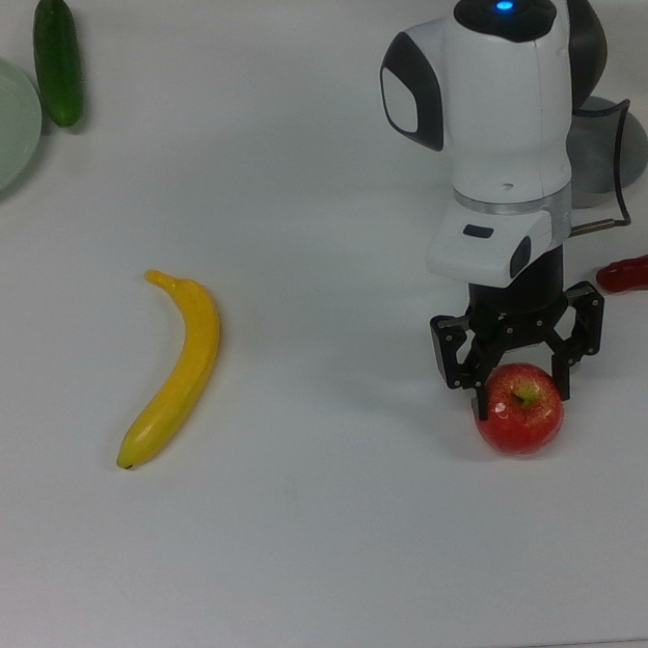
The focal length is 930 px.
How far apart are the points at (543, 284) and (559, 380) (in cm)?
13.3
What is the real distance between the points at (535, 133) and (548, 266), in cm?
11.7
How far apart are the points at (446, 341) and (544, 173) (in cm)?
16.6
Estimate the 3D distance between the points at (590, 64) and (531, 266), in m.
0.168
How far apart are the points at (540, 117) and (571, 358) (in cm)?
24.5
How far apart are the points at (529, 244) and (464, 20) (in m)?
0.162
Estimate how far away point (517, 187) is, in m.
0.652
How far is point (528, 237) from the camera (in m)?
0.656
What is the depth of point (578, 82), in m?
0.727
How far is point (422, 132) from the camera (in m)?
0.695
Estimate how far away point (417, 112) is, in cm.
68.5
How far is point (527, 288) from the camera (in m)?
0.704
